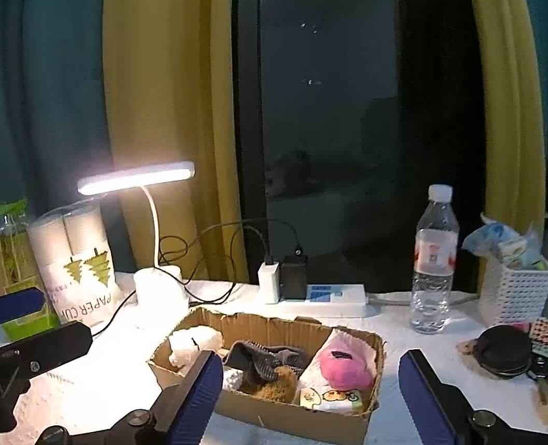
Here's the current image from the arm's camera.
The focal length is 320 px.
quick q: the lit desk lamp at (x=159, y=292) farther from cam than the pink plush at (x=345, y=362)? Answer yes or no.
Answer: Yes.
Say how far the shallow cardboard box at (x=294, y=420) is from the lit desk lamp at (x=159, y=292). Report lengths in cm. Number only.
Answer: 35.7
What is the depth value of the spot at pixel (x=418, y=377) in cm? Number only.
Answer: 9.1
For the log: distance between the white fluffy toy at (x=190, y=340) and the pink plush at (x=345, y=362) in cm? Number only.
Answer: 18.9
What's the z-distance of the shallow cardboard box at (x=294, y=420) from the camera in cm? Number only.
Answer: 26.9
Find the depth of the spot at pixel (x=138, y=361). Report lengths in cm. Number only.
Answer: 42.1
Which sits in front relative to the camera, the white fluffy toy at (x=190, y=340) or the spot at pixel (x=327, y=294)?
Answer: white fluffy toy at (x=190, y=340)
